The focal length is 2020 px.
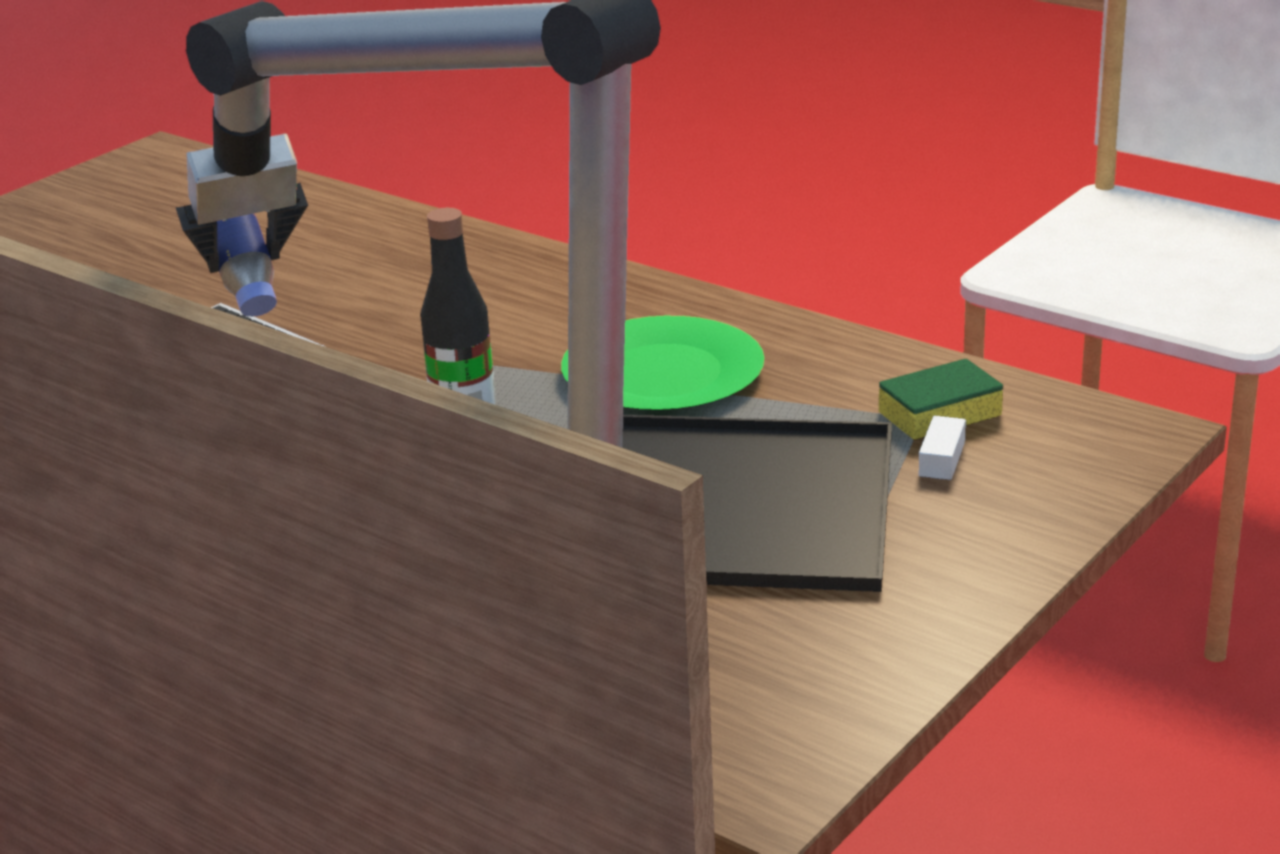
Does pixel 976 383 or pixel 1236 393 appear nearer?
pixel 976 383

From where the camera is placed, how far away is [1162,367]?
343.6 centimetres

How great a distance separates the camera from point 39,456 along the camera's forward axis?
1.499 m

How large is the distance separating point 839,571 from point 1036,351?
1.948 m

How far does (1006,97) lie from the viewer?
15.124 feet

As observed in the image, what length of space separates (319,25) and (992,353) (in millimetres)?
2302

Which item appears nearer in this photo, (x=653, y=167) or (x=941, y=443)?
(x=941, y=443)

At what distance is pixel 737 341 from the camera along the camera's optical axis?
199.9 centimetres

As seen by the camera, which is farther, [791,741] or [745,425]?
[745,425]

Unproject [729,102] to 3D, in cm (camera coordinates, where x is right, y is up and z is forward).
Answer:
(20.6, 74.7, 466.0)

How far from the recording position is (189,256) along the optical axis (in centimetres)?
227.2

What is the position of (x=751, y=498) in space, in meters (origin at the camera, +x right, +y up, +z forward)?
(0.097, -0.062, 1.754)

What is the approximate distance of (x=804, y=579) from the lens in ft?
5.345

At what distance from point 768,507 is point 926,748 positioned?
0.323 m

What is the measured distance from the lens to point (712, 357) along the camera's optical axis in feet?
6.526

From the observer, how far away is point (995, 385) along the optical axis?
1.852 meters

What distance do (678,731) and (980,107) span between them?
3.578m
